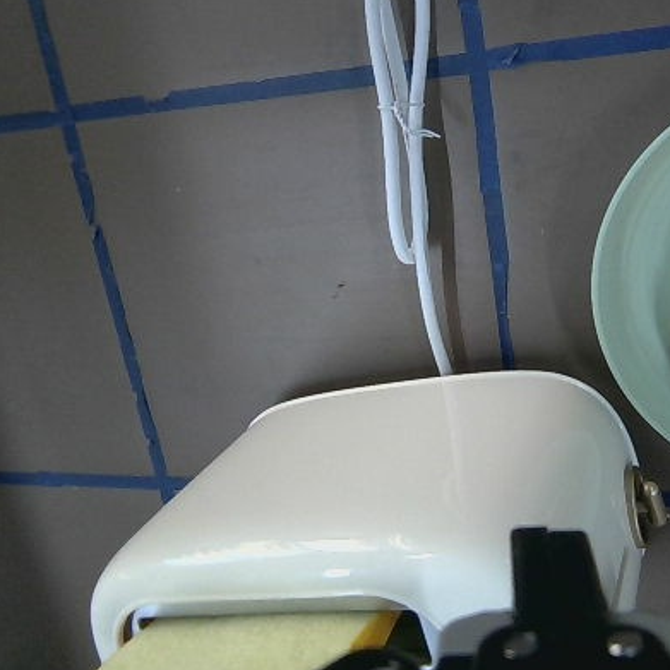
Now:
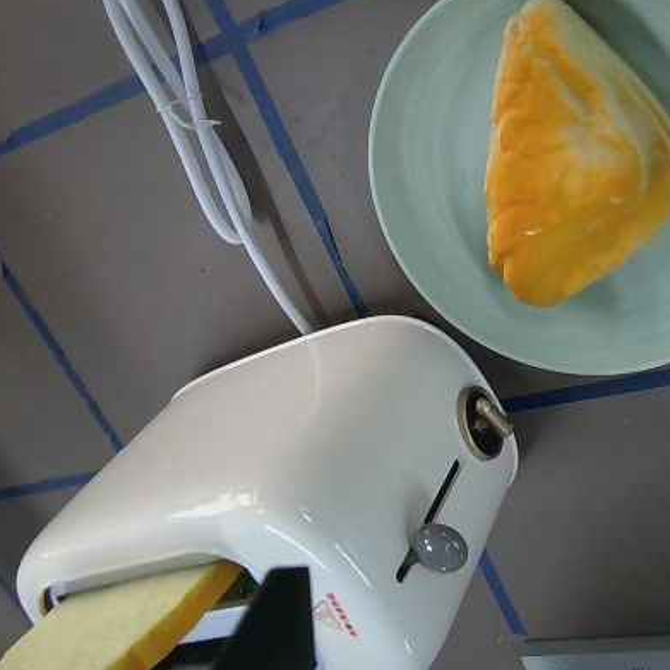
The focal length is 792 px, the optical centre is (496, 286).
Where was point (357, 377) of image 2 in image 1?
[541, 439]
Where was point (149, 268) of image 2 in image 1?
[279, 270]
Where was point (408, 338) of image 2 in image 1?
[582, 403]
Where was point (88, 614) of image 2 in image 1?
[205, 647]
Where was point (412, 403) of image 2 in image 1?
[595, 479]
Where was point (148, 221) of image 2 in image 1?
[298, 221]
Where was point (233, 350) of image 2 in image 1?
[341, 377]
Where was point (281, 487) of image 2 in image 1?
[498, 547]
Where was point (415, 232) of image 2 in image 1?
[615, 300]
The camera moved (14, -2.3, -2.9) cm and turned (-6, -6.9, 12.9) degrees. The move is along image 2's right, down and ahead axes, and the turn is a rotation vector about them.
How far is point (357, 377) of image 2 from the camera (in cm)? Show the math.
Same point in image 1: (541, 439)
Lens distortion: small
Without the rotation = (541, 439) rotated by (6, 6.9, -12.9) degrees = (660, 332)
Parallax in x = 660 - 357 = 303 px
Pixels from centre = 660 - 496 = 164 px
Depth = (focal length * move right - pixels from centre * move ahead) / parallax = (792 * 14 - 164 * (-2.9)) / 303 = (11088 - (-475.6)) / 303 = 11563.6 / 303 = 38.2 cm
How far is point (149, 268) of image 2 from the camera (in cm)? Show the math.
Same point in image 1: (279, 270)
Lens distortion: small
Without the rotation = (279, 270) rotated by (6, 6.9, -12.9) degrees = (370, 226)
Parallax in x = 370 - 149 = 221 px
Pixels from centre = 370 - 496 = -126 px
Depth = (focal length * move right - pixels from centre * move ahead) / parallax = (792 * 14 - (-126) * (-2.9)) / 221 = (11088 - 365.4) / 221 = 10722.6 / 221 = 48.5 cm
